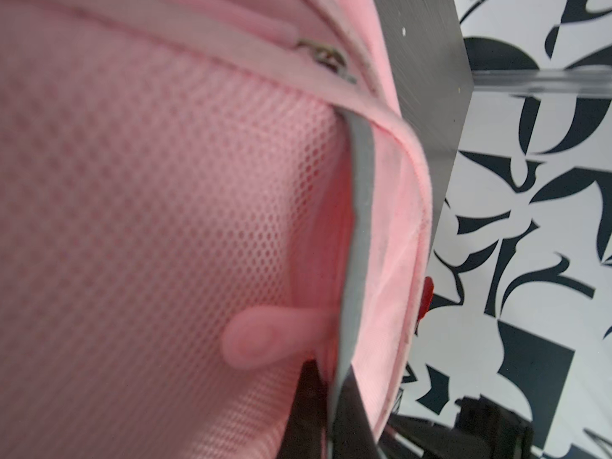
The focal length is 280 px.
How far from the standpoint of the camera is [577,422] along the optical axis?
1.706 ft

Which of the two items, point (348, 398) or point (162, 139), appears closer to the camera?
point (162, 139)

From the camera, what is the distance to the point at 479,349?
0.619m

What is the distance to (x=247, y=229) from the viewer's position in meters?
0.063

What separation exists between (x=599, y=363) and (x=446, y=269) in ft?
0.981

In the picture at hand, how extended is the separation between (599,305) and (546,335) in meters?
0.104

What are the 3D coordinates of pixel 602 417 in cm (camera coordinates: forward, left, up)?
(50.0, -54.6, -32.4)

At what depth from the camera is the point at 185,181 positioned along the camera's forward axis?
0.053 metres

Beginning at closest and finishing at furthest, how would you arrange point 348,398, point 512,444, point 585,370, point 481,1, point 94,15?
1. point 94,15
2. point 348,398
3. point 512,444
4. point 481,1
5. point 585,370

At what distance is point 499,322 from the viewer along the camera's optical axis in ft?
1.963

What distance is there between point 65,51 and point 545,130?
2.493 ft

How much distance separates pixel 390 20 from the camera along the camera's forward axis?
10.08 inches

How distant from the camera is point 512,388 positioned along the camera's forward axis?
58.0 cm

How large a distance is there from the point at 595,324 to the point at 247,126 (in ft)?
2.432

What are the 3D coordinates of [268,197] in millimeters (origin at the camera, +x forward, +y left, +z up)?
(62, 8, 7)

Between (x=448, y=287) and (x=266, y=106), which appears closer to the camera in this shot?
(x=266, y=106)

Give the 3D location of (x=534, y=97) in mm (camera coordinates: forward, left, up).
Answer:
(568, -486, 263)

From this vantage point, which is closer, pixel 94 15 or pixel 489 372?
pixel 94 15

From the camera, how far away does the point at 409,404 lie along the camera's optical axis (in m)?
0.705

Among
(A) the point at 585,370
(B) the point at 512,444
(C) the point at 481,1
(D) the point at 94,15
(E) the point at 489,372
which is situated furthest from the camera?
(E) the point at 489,372

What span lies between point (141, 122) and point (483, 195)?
0.718 metres

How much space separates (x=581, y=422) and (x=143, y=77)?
80.8 cm

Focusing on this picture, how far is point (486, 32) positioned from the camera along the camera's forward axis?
1.548 feet
